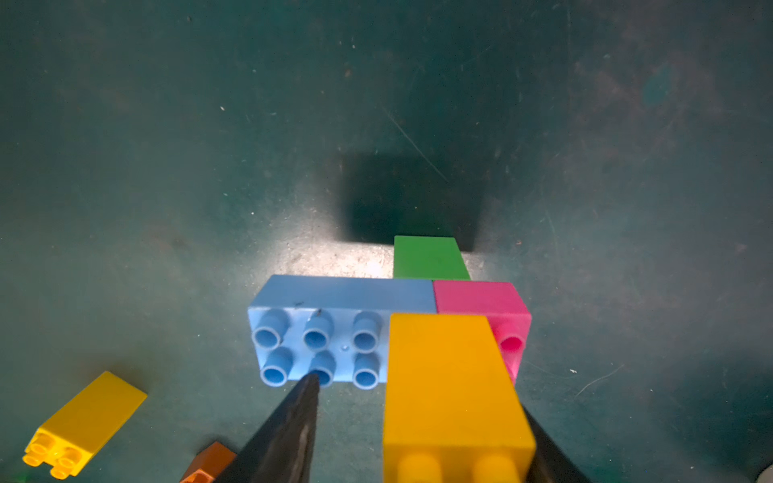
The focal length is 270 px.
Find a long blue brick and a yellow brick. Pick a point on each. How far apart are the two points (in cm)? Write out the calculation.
Long blue brick: pixel (318, 319), depth ~ 8.6 cm
Yellow brick: pixel (457, 433), depth ~ 5.5 cm
Difference across the image ~ 3.9 cm
Depth difference = 8.6 - 5.5 = 3.1 cm
Straight-line distance = sqrt(difference across the image**2 + depth difference**2) = sqrt(3.9**2 + 3.1**2) = 5.0 cm
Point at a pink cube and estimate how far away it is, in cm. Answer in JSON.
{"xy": [492, 299], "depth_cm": 9.1}
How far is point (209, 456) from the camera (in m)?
0.213
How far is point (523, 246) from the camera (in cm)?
14.4
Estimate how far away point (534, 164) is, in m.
0.129
